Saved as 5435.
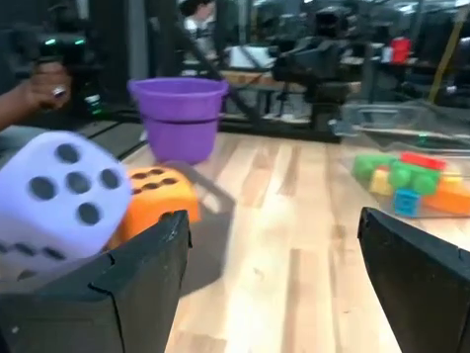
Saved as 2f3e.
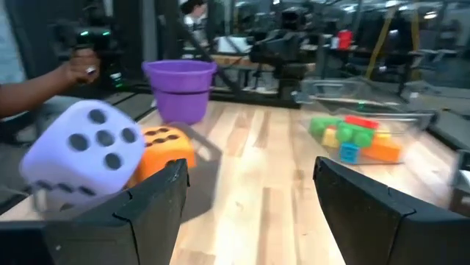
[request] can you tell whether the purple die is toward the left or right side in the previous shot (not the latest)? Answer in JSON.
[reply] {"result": "left"}
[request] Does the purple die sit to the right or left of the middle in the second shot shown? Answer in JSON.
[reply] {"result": "left"}
